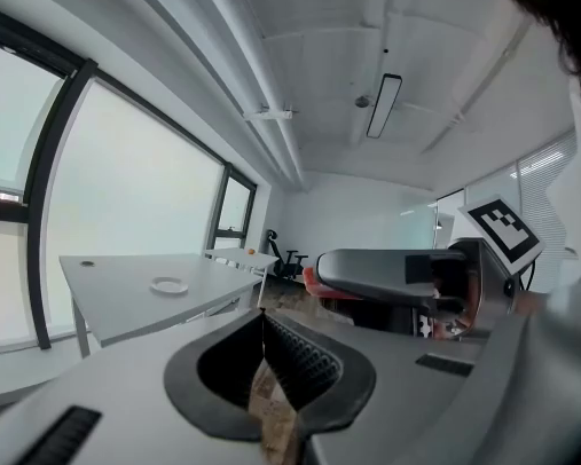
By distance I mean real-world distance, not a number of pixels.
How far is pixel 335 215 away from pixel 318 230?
1.407ft

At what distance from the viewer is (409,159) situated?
3077 millimetres

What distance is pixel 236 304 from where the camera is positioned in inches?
79.78

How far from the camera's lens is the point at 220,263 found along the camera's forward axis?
105.1 cm

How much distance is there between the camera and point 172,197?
4.009ft

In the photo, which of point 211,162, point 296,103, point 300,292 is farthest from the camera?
point 300,292

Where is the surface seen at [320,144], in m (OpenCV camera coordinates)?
(0.665, -1.824, 3.394)

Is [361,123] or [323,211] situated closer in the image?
[361,123]

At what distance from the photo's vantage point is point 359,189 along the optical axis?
10.572ft

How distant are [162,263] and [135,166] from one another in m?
0.73

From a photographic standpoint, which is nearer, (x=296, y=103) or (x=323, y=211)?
(x=296, y=103)

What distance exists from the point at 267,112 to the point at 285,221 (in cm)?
238.4

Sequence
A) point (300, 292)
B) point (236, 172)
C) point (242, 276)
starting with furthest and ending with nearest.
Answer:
point (300, 292) > point (236, 172) > point (242, 276)

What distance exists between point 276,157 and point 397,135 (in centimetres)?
238.9

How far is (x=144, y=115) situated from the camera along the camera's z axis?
0.77m

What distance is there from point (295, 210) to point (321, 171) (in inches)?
37.96

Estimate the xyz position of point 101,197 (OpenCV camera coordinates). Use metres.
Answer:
(-1.113, -0.196, 0.652)

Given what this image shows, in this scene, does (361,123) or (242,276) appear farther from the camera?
(361,123)

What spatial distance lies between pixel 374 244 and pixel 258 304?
230.7cm

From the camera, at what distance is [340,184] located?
3.28 meters

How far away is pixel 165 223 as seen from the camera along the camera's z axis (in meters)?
1.21

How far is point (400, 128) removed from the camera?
8.082 feet

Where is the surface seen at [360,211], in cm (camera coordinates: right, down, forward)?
(131.9, -38.6, 319.6)
